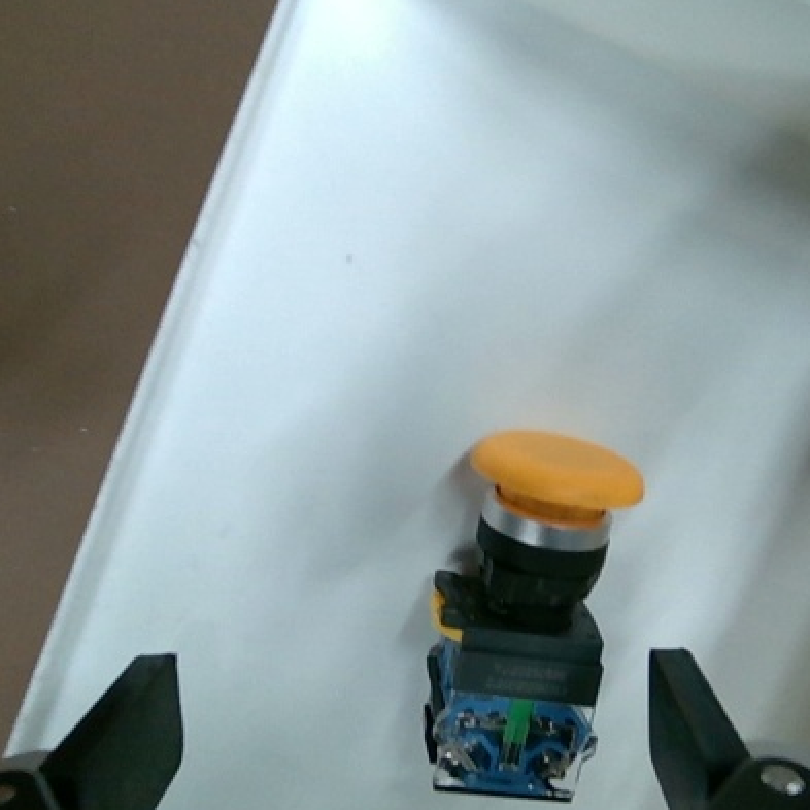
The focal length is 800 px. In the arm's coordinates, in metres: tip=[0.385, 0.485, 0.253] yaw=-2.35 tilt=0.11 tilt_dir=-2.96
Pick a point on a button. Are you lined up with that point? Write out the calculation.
Button: at (528, 621)
Going straight down, the gripper lands at: (409, 581)
Offset right in the image ≈ 0.026 m
Offset up in the image ≈ 0.001 m
Image right, in the arm's axes = (cos(yaw), sin(yaw)) = (cos(-2.35), sin(-2.35)) = (-0.703, -0.711)
Image up, in the arm's axes = (-sin(yaw), cos(yaw)) = (0.711, -0.703)
Move = offset right · image right + offset up · image up = 0.026 · (-0.703, -0.711) + 0.001 · (0.711, -0.703) = (-0.018, -0.019) m
Goal = tip + move = (0.385, 0.485) + (-0.018, -0.019) = (0.367, 0.466) m
Length of the move = √((-0.018)² + (-0.019)²) = 0.026 m
Lined up (within 0.02 m)? 0.026 ≥ 0.02, so no
